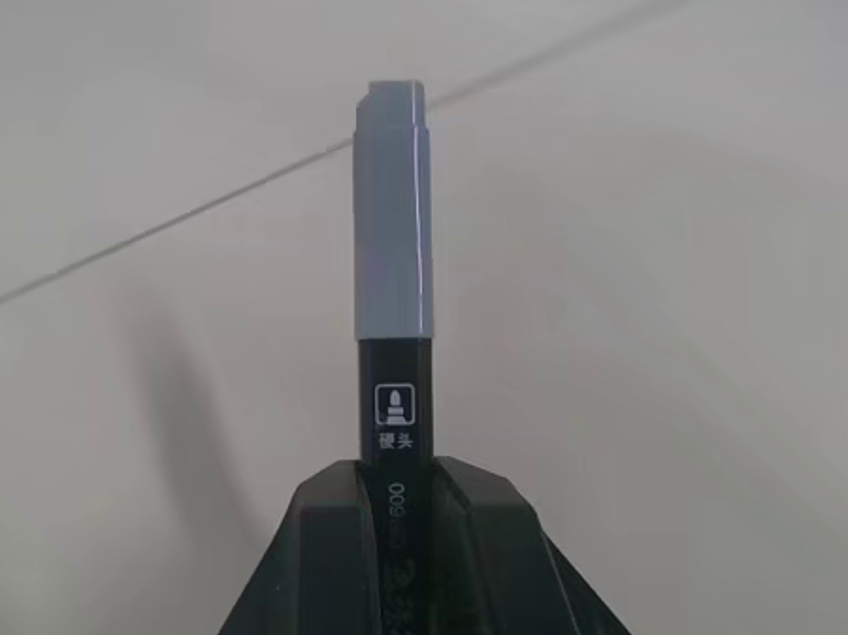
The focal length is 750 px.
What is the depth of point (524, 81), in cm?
21.7
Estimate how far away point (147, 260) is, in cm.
18.7
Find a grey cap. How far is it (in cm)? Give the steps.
Location: (392, 215)
Endpoints: (390, 81), (394, 338)
Apparent size = √((394 − 390)² + (338 − 81)²) = 257 px
Actual size ≈ 3.4 cm
Distance = focal length × actual size / apparent size = 750 × 3.4 / 257 = 9.9 cm
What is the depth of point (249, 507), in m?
0.15
